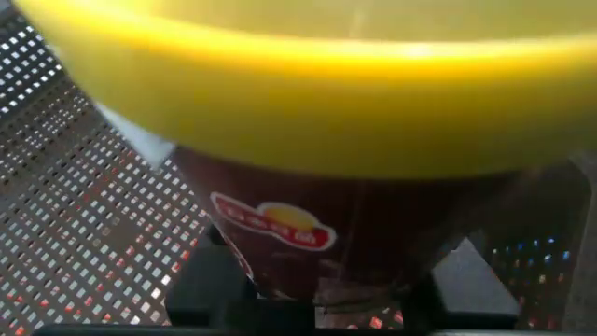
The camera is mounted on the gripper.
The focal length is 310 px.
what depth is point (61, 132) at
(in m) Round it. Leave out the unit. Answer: 0.32
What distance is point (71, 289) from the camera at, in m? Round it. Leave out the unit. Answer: 0.25
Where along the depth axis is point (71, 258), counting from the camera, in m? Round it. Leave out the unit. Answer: 0.26
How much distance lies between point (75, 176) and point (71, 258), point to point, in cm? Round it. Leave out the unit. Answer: 8
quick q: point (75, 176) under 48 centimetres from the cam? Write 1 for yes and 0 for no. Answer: 1
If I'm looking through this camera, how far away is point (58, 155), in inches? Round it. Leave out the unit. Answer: 12
